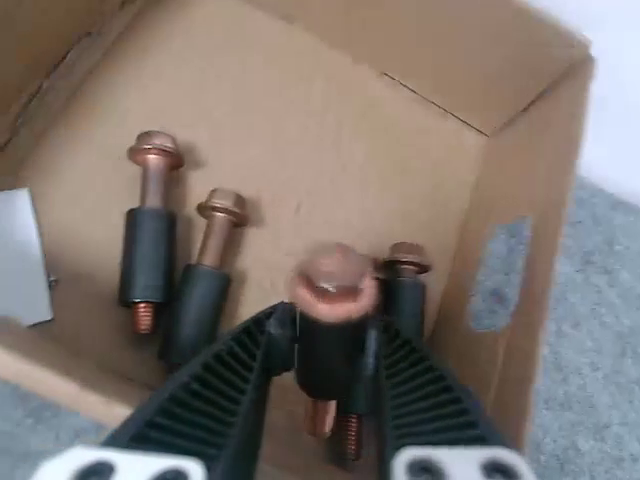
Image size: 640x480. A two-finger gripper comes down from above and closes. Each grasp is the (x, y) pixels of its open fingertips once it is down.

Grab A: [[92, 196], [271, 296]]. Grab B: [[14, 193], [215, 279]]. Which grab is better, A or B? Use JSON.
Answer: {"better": "A", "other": "finger_hits_object"}

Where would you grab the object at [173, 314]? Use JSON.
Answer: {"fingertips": [[89, 247], [260, 255]]}

